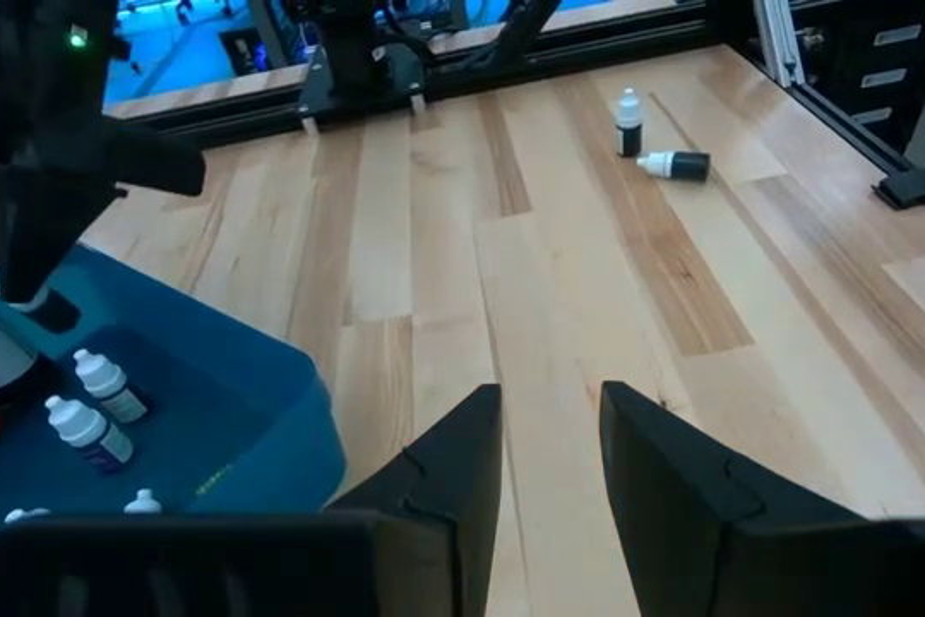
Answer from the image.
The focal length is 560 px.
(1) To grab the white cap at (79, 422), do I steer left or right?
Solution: Left
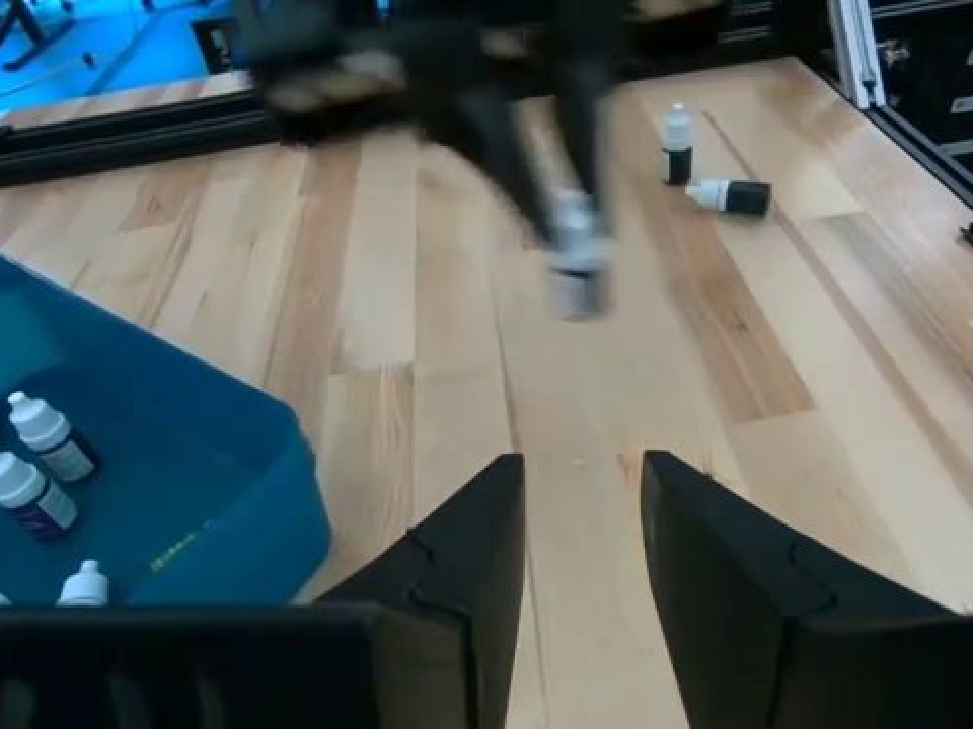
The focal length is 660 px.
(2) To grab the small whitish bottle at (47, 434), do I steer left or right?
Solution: Left
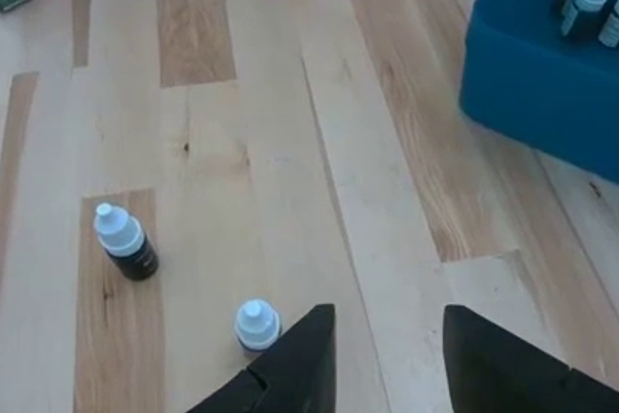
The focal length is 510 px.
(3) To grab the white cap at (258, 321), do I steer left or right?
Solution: Left
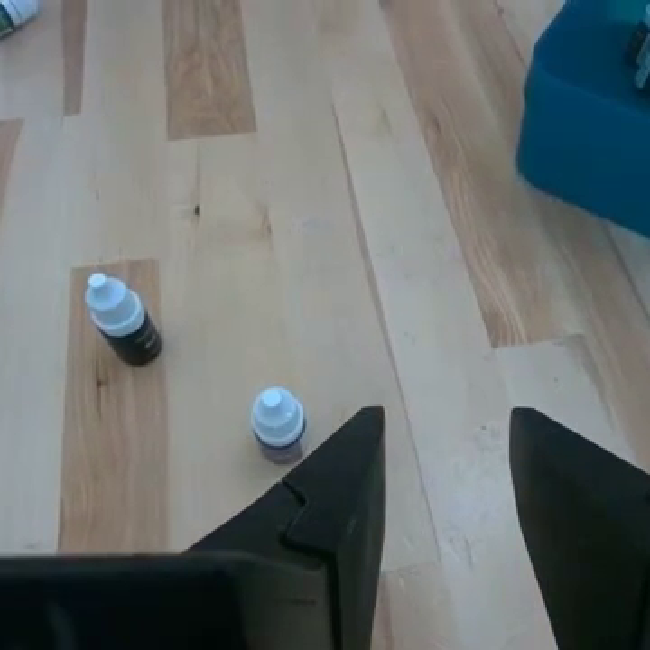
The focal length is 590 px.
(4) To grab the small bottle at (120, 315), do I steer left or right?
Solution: Left
